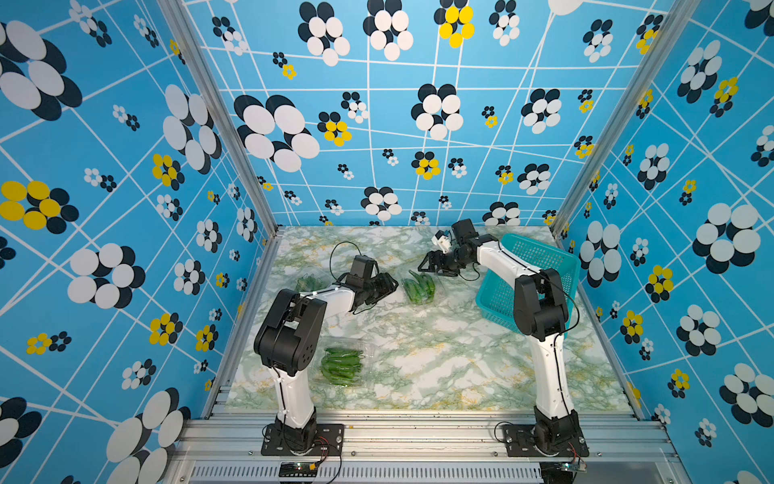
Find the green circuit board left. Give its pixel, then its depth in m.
(286, 468), 0.732 m
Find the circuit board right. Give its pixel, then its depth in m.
(552, 471), 0.712 m
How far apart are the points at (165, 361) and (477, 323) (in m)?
0.853
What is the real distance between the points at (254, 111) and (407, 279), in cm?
71.3
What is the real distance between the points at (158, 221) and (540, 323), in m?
0.881
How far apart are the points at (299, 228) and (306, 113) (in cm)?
47.8
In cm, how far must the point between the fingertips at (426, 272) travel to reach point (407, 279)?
7.2
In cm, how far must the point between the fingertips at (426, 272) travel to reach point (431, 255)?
10.1
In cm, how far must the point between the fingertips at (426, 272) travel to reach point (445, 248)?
11.2
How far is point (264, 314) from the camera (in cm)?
98.4
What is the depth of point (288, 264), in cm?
111.5
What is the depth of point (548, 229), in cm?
123.7
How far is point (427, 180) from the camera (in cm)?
110.1
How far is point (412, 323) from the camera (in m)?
0.960
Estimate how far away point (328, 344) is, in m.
0.908
